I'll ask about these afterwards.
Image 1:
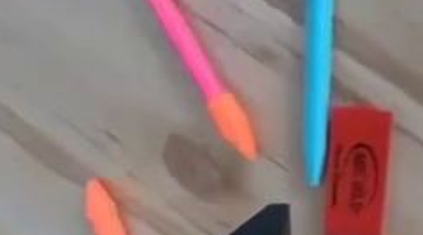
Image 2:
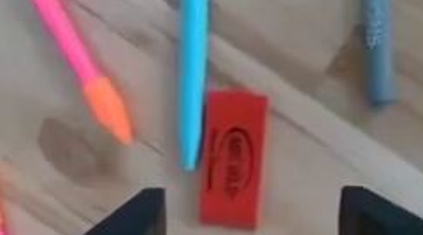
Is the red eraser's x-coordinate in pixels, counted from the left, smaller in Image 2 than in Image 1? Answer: yes
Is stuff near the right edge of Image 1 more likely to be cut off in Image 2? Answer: no
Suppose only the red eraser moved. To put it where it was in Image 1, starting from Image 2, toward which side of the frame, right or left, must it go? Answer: right
